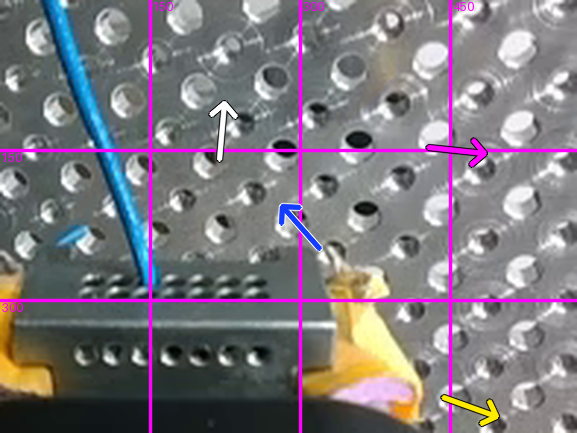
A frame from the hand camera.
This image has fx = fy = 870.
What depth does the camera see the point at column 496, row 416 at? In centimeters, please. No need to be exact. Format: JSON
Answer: {"answer_cm": 27}
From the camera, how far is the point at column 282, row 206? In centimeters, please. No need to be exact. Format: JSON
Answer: {"answer_cm": 25}
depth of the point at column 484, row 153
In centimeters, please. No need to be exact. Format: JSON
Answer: {"answer_cm": 24}
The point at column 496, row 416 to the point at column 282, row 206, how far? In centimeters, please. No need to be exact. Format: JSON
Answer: {"answer_cm": 9}
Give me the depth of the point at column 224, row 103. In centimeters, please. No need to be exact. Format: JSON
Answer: {"answer_cm": 24}
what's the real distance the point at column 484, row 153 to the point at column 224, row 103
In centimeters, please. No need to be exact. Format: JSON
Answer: {"answer_cm": 7}
